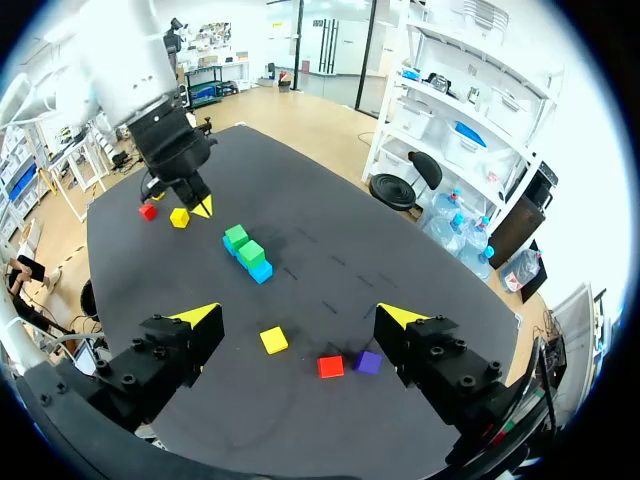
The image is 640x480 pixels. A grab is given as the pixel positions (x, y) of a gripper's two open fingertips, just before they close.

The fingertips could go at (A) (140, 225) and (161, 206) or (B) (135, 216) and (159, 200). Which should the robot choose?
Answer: A

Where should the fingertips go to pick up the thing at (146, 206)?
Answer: [[137, 223], [162, 207]]

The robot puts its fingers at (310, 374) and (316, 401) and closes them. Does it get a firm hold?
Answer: No

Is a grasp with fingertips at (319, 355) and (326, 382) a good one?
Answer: Yes

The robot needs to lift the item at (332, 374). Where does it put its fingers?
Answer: [[310, 369], [345, 365]]

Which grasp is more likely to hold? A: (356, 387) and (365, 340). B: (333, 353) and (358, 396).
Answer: A

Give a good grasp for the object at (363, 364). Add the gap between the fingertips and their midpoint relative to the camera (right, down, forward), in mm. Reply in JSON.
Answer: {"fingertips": [[349, 359], [380, 368]], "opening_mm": 53, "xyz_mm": [90, 200, 267]}

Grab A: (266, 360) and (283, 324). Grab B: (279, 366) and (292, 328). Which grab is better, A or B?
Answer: A

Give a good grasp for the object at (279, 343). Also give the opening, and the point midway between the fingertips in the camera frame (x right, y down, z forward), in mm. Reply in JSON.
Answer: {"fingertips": [[258, 348], [290, 336]], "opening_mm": 52, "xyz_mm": [-46, 163, 282]}

